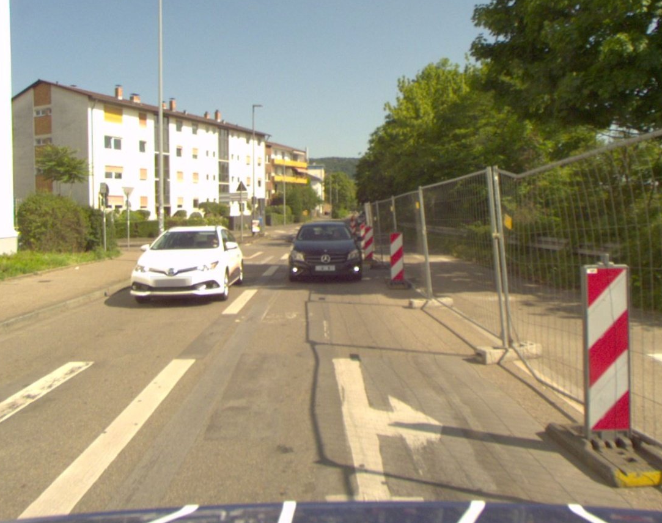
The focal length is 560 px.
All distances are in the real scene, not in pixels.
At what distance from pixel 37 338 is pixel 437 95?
82.1 ft

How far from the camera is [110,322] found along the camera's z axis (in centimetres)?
930

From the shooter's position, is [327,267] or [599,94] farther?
[327,267]

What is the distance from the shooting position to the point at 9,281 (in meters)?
13.1

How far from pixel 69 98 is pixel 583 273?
5066 centimetres

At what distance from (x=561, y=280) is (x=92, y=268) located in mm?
13499

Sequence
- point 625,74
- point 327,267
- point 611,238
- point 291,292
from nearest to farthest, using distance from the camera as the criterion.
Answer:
point 625,74, point 611,238, point 291,292, point 327,267

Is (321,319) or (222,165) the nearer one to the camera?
(321,319)

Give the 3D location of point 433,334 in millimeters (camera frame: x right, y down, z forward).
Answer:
(1400, 1019, 8136)

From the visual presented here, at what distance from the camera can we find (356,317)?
9380 millimetres

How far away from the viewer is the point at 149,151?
56240mm

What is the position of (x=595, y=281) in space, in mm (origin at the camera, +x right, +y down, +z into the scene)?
(4785, 343, 10661)

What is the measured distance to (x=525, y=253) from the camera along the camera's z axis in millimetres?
16264

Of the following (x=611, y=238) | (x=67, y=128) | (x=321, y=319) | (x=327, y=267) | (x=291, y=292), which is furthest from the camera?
(x=67, y=128)

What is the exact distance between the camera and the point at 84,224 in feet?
67.5

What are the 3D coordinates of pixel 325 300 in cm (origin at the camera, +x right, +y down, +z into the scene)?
(-18, 78, 1127)

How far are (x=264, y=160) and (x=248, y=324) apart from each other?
7061cm

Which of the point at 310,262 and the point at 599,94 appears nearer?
the point at 599,94

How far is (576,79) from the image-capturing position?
36.1ft

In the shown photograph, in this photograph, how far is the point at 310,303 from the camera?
428 inches

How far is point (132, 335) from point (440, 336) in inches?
177

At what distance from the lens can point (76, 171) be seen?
78.3 feet

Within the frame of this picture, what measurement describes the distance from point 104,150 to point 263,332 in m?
48.4
